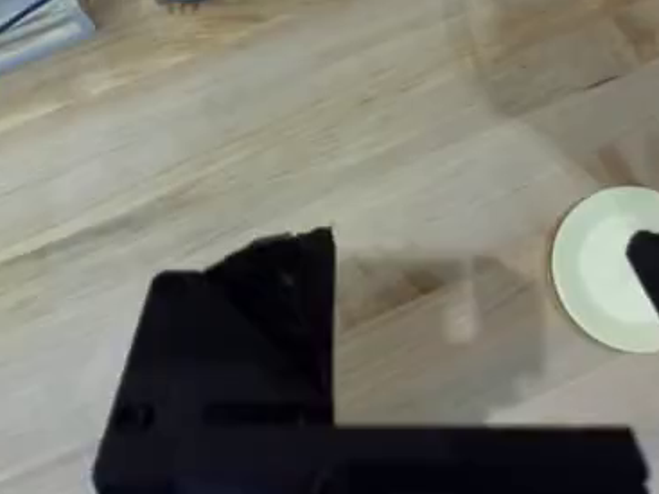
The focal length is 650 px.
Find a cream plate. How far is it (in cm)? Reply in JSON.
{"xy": [600, 291], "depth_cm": 45.5}
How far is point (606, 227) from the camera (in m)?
0.462
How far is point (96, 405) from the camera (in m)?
0.442
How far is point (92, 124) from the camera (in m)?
0.480
